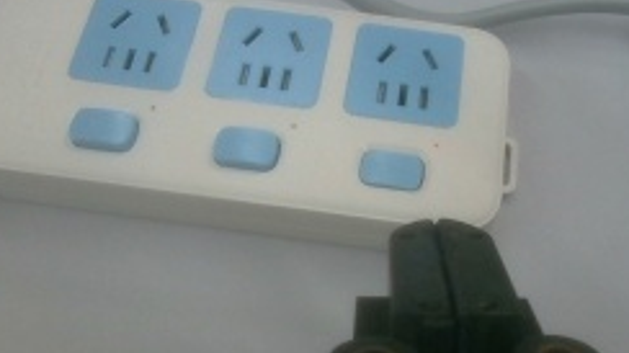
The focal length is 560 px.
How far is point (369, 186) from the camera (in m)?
0.162
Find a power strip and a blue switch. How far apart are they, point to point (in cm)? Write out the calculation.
Power strip: at (243, 114), depth ≈ 16.7 cm
Blue switch: at (104, 130), depth ≈ 16.0 cm
Gap across the image ≈ 3.9 cm
Depth gap = 16.7 − 16.0 = 0.7 cm
Distance = √(gap across the image² + depth gap²) = √(3.9² + 0.7²) = 4.0 cm
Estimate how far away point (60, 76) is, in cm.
16.8
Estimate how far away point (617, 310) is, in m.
0.184
